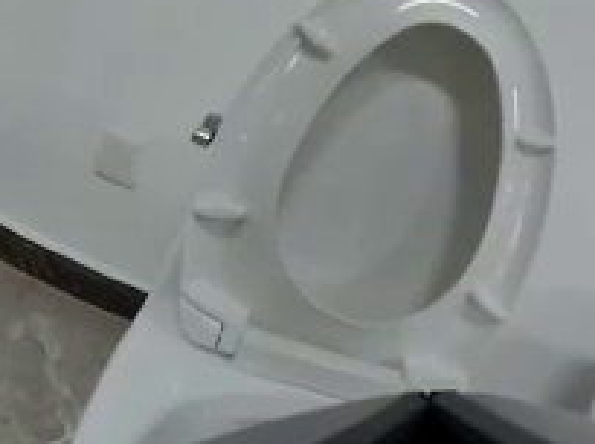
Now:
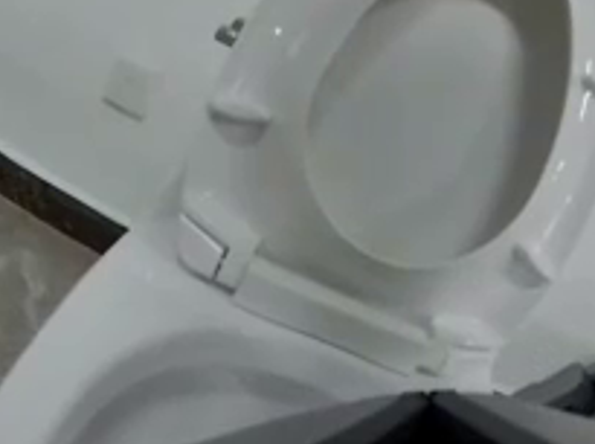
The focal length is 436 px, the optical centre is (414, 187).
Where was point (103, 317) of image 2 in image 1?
[131, 395]
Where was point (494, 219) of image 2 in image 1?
[446, 274]
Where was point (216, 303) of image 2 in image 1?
[221, 369]
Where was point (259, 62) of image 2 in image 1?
[231, 167]
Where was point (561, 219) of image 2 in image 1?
[508, 265]
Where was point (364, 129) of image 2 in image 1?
[329, 205]
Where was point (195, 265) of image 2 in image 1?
[199, 339]
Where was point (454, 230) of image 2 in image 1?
[415, 283]
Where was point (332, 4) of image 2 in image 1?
[287, 110]
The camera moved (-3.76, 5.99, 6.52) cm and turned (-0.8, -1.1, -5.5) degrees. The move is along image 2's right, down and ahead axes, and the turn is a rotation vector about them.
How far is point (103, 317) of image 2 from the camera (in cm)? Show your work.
Same point in image 1: (131, 395)
Lens distortion: too large to triangulate
Estimated depth: about 25.4 cm
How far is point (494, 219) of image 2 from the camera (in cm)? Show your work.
Same point in image 1: (446, 274)
Lens distortion: small
Without the rotation = (446, 274) rotated by (0.8, 1.1, 5.5) degrees = (446, 271)
Parallax in y = 271 - 219 = 52 px
Pixels from centre = 271 - 187 = 84 px
Depth = (focal length * move down - pixels from centre * move ahead) / parallax = (436 * 5.99 - 84 * 6.52) / 52 = (2611.64 - 547.68) / 52 = 2063.96 / 52 = 39.7 cm
